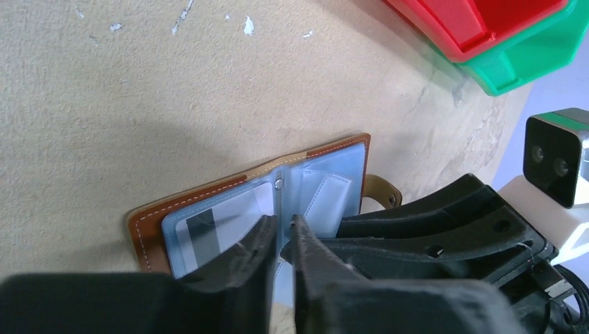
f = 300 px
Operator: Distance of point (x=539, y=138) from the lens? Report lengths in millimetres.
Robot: Point (x=539, y=138) sits about 160 mm away.
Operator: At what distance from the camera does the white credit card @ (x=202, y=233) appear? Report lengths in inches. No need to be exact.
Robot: 6 in or so.
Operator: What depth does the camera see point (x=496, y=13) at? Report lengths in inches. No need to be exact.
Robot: The camera is 8 in from point (x=496, y=13).
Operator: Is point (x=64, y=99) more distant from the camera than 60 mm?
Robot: yes
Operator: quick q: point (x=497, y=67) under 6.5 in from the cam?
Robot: no
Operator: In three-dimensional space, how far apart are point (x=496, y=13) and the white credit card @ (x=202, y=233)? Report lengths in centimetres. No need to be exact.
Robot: I'd say 24 cm.
